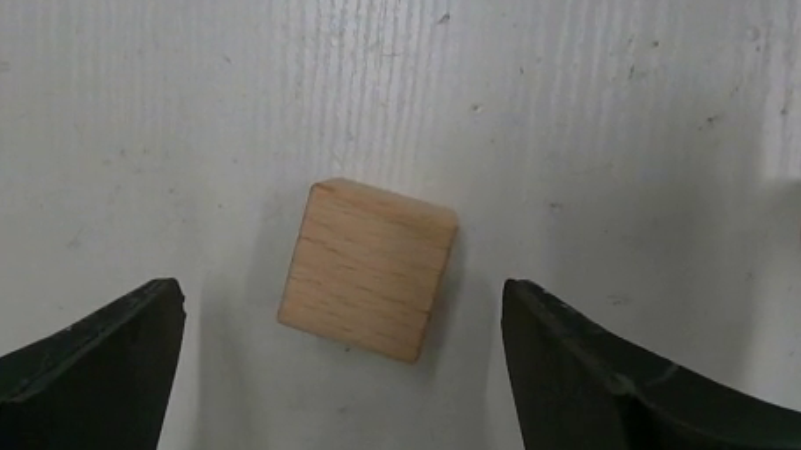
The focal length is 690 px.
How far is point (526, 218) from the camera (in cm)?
16.0
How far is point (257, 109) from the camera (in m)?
0.165
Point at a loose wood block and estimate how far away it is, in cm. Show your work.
Location: (368, 269)
Edge pixels: (295, 246), (439, 289)
Size in the image = sqrt((439 - 295)**2 + (289 - 246)**2) = 150 px
Actual size ~ 3.0 cm
Distance from the camera = focal length * actual size / size in the image = 690 * 3.0 / 150 = 13.8 cm
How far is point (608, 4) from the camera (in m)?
0.152
